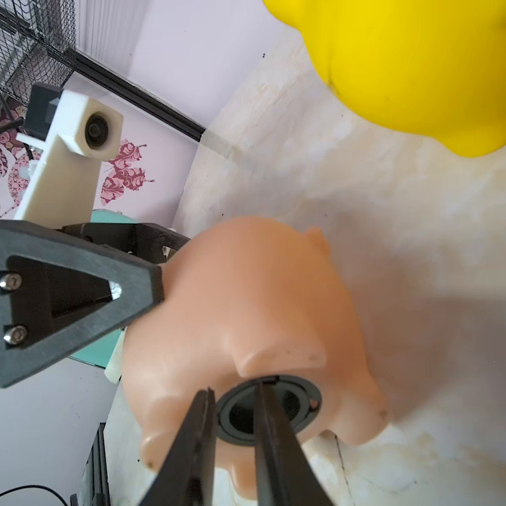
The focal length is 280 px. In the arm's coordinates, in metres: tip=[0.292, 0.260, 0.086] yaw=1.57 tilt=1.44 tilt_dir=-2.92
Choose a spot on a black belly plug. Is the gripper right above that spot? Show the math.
Black belly plug: at (307, 407)
Spot straight below the gripper: (297, 422)
Error right in the image ≈ 0.007 m
Error up in the image ≈ 0.003 m
Image right, in the arm's axes = (cos(yaw), sin(yaw)) = (cos(1.57), sin(1.57)) = (0.001, 1.000)
Image up, in the arm's axes = (-sin(yaw), cos(yaw)) = (-1.000, 0.001)
Move = error right * image right + error up * image up = 0.007 * (0.001, 1.000) + 0.003 * (-1.000, 0.001) = (-0.003, 0.007) m
Goal = tip + move = (0.292, 0.260) + (-0.003, 0.007) = (0.289, 0.267) m
Length of the move = sqrt((-0.003)^2 + 0.007^2) = 0.008 m
Lined up (within 0.02 m)? 0.008 < 0.02, so yes
